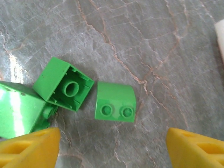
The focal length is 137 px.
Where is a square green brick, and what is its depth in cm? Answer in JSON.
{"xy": [63, 84], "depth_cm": 10.5}
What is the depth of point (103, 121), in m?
0.132
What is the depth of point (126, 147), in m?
0.134
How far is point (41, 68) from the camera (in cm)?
12.5
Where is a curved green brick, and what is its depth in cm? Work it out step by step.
Pixel: (115, 102)
Opposite edges: (96, 100), (135, 103)
Apparent span = √((135 − 96)² + (103 − 100)²) = 39 px
Real span ≈ 3.1 cm
Depth = focal length × real span ÷ apparent span = 137 × 3.1 ÷ 39 = 10.9 cm
